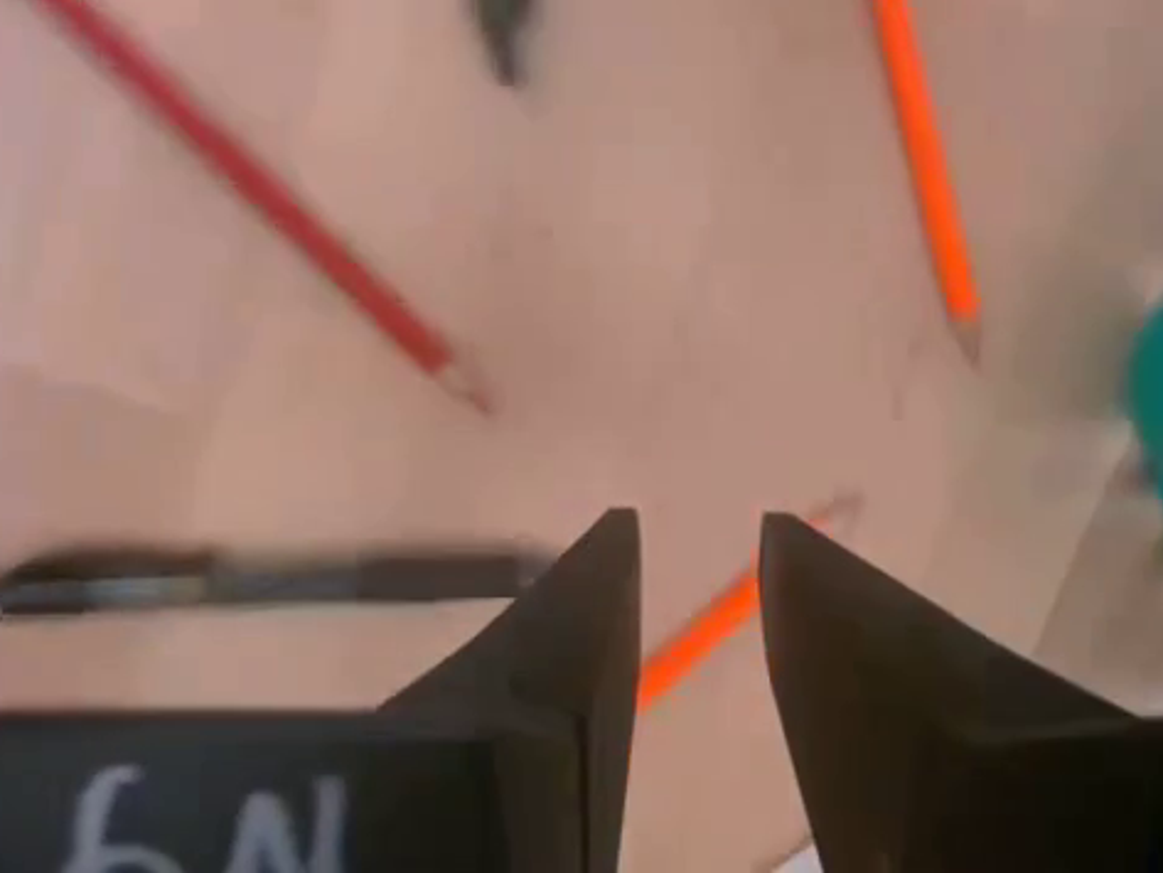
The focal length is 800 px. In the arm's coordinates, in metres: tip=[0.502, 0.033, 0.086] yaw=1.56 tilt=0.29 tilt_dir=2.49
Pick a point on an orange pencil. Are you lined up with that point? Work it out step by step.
Orange pencil: at (709, 623)
Going straight down, the gripper lands at: (609, 455)
Offset right in the image: about 0.027 m
Offset up in the image: about -0.047 m
Image right, in the arm's axes = (cos(yaw), sin(yaw)) = (cos(1.56), sin(1.56)) = (0.011, 1.000)
Image up, in the arm's axes = (-sin(yaw), cos(yaw)) = (-1.000, 0.011)
Move = offset right * image right + offset up * image up = 0.027 * (0.011, 1.000) + (-0.047) * (-1.000, 0.011) = (0.047, 0.026) m
Goal = tip + move = (0.502, 0.033) + (0.047, 0.026) = (0.549, 0.059) m
Length of the move = sqrt(0.047^2 + 0.026^2) = 0.054 m
Lined up (within 0.02 m)? 0.054 >= 0.02, so no
